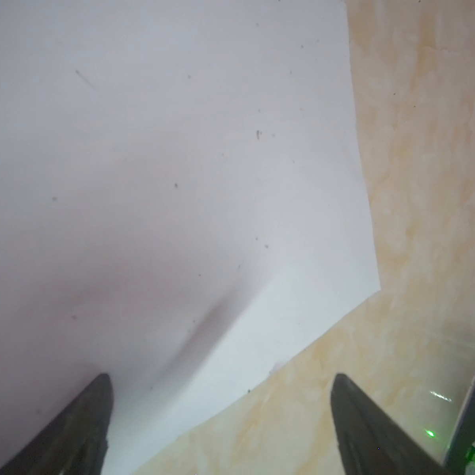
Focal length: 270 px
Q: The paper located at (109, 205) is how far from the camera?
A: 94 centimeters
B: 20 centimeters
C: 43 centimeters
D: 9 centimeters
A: D
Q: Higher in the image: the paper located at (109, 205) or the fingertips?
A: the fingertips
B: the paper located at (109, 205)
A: B
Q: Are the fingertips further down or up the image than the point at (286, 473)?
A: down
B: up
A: B
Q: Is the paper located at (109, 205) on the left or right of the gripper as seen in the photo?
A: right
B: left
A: B
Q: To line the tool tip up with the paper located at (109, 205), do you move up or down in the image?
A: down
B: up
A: B
